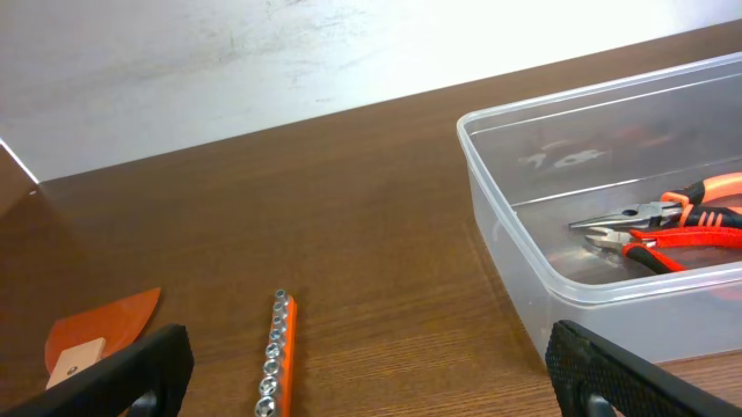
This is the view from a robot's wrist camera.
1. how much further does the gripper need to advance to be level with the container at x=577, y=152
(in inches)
The container at x=577, y=152 is 9.4 in ahead.
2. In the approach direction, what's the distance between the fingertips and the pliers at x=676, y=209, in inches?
About 7.6 in, forward only.
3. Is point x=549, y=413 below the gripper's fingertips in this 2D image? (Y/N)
Y.
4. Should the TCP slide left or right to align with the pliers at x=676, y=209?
Going by the photo, right.
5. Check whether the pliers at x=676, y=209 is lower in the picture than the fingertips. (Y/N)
N.
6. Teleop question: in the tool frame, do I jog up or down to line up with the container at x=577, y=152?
You'd move down.
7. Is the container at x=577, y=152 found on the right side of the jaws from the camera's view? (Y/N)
Y
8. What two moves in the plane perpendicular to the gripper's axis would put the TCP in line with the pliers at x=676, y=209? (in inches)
The gripper should go 9.4 in right and 2.2 in down.
